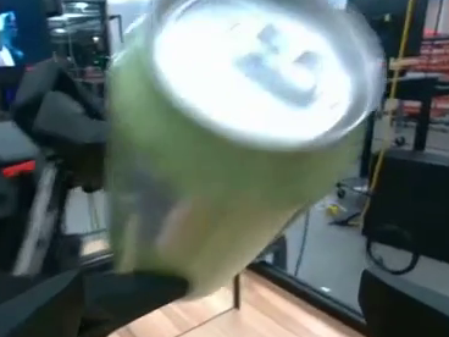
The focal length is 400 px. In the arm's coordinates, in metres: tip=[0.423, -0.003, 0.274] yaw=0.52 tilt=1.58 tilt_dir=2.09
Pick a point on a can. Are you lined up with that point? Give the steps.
Can: pixel (247, 86)
Where the gripper would land if it went straight down: (226, 283)
Error right in the picture ≈ 0.007 m
Error up in the picture ≈ 0.006 m
Picture right, in the arm's axes = (cos(yaw), sin(yaw)) = (cos(0.52), sin(0.52)) = (0.868, 0.497)
Picture up, in the arm's axes = (-sin(yaw), cos(yaw)) = (-0.497, 0.868)
Move = error right × picture right + error up × picture up = 0.007 × (0.868, 0.497) + 0.006 × (-0.497, 0.868) = (0.003, 0.009) m
Goal = tip + move = (0.423, -0.003) + (0.003, 0.009) = (0.426, 0.006) m
Length of the move = √(0.003² + 0.009²) = 0.009 m
Lined up (within 0.02 m)? 0.009 < 0.02, so yes
